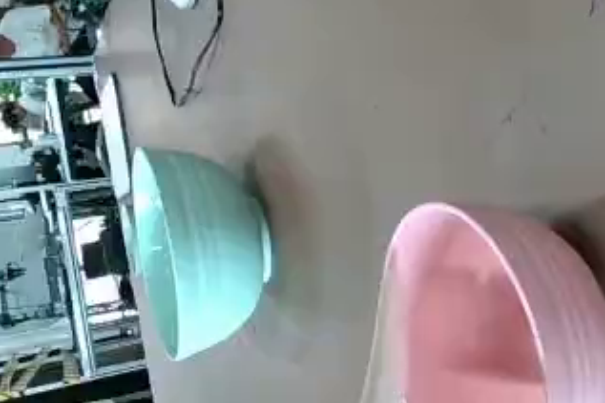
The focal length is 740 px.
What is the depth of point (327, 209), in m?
0.542
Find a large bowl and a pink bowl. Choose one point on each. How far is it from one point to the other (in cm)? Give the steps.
Large bowl: at (203, 232), depth ≈ 60.6 cm
Pink bowl: at (504, 329), depth ≈ 32.8 cm
Difference across the image ≈ 21.6 cm
Depth difference = 60.6 − 32.8 = 27.8 cm
Total distance = √(difference across the image² + depth difference²) = √(21.6² + 27.8²) = 35.2 cm
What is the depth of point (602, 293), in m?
0.268
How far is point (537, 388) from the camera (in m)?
0.311
